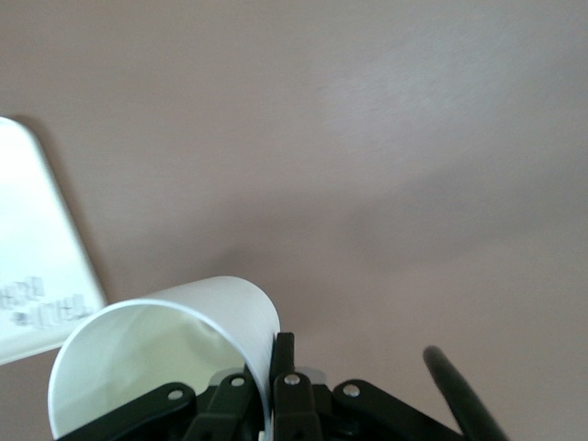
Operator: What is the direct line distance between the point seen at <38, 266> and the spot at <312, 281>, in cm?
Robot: About 26.8 centimeters.
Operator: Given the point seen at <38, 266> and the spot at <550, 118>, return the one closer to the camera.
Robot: The spot at <550, 118>.
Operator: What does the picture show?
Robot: A black gripper holds a white cup by its rim above a plain brownish surface, with a white rounded-corner object bearing faint printed text at the left edge.
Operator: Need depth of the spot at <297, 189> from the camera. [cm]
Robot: About 31.4 centimeters.
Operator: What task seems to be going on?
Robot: The gripper seems to be picking up or moving a white cup.
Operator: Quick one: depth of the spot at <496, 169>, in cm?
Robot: About 29.8 centimeters.
